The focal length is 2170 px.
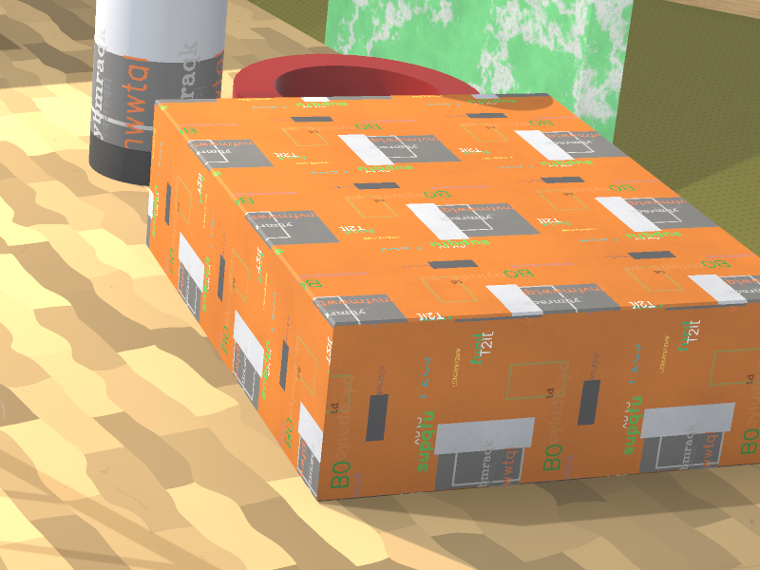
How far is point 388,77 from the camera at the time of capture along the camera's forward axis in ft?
3.264

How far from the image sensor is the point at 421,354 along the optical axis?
0.647m

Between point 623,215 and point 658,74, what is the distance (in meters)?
2.728

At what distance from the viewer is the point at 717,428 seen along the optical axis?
0.697 m

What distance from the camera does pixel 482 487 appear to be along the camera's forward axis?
675 mm

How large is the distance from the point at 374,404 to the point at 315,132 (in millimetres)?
171

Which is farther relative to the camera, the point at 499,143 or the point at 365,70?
the point at 365,70

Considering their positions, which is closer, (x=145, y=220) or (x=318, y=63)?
(x=145, y=220)

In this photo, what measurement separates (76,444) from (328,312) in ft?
0.315

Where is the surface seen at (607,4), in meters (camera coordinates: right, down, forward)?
(0.276, -0.341, 2.641)

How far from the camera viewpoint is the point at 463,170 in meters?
0.769

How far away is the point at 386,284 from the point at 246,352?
72 mm

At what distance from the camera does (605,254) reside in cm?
70.6

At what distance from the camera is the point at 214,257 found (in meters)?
0.746

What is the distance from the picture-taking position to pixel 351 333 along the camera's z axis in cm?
63.6

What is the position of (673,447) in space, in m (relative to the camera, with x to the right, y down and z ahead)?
(0.094, 0.052, 0.694)

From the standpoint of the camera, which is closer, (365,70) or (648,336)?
(648,336)

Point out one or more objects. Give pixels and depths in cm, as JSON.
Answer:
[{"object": "box", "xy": [455, 291], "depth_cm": 66.5}]
